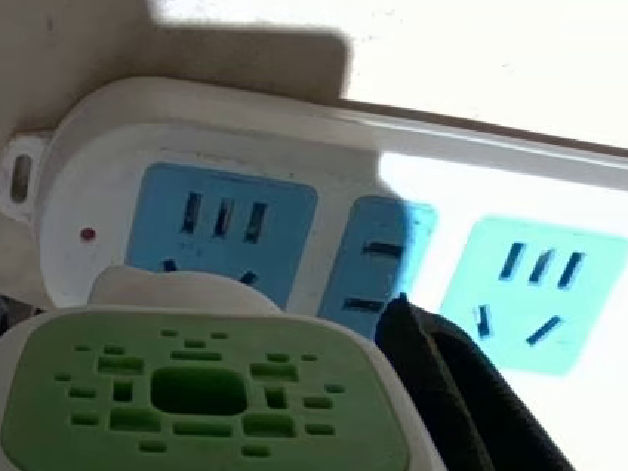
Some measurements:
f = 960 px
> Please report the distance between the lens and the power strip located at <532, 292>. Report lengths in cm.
Estimated at 21.8 centimetres.
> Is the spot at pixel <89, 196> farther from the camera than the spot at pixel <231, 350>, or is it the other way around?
The more distant is the spot at pixel <89, 196>.
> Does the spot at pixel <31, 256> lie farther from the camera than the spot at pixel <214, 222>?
Yes.
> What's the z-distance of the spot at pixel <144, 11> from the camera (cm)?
Roughly 20.6 centimetres.
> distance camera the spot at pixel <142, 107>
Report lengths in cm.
19.1 centimetres.
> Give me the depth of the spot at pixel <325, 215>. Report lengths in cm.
It's 20.0 centimetres away.
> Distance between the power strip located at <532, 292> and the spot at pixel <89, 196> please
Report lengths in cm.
Best guess: 9.5 centimetres.
